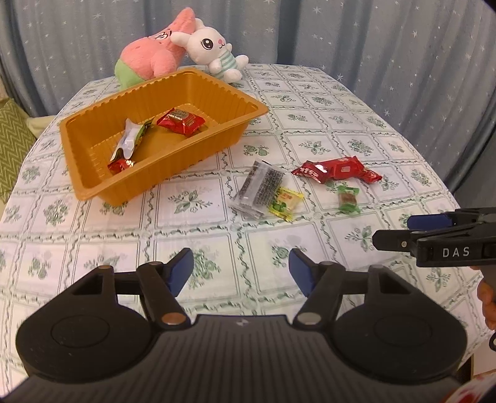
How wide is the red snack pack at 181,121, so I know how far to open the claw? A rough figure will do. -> 0.04 metres
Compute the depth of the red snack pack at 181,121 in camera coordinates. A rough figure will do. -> 0.34 metres
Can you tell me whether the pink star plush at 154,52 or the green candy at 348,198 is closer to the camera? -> the green candy
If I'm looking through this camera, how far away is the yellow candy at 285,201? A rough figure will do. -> 0.27 metres
